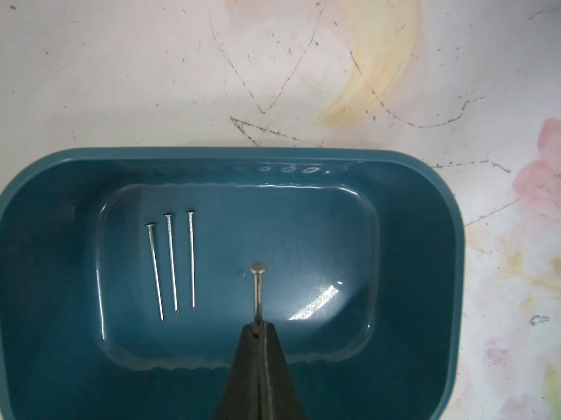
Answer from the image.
Depth to the nails seen at <171, 260>, please.

173 mm

If you measured straight from the nails seen at <171, 260> to the storage box seen at <45, 275> with a ruler, what would you get?

72 mm

I'd like to know the distance between the surface at <55, 94> and the surface at <436, 175>.

251 mm

depth from camera for the storage box seen at <45, 275>

126 mm

What depth would a depth sensor at the camera report for the surface at <120, 334>?

169 mm

How far off is the surface at <223, 337> from the surface at <319, 236>?

108 mm

From the camera's point of view, is the surface at <55, 94> more than 300 mm away?

No

